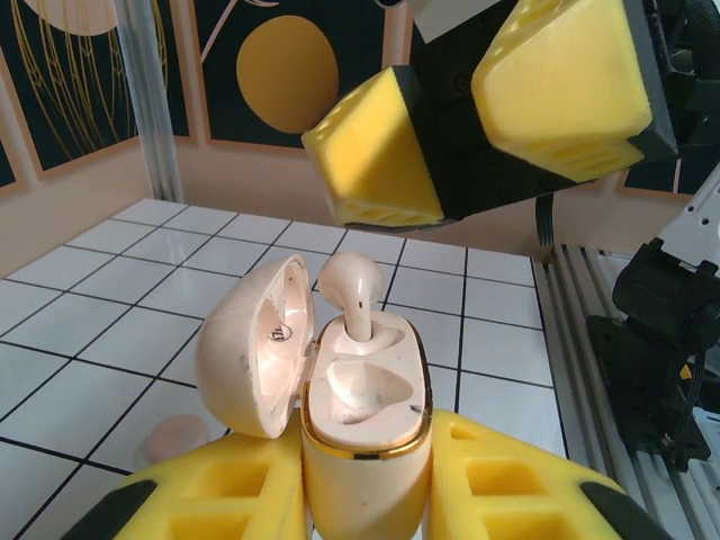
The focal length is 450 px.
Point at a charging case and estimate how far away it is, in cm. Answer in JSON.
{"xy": [366, 394], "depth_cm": 8.3}
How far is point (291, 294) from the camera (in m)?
0.10
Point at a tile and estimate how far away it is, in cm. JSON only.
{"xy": [73, 320], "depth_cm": 52.2}
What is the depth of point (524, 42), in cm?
8.9
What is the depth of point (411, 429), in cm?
7.1
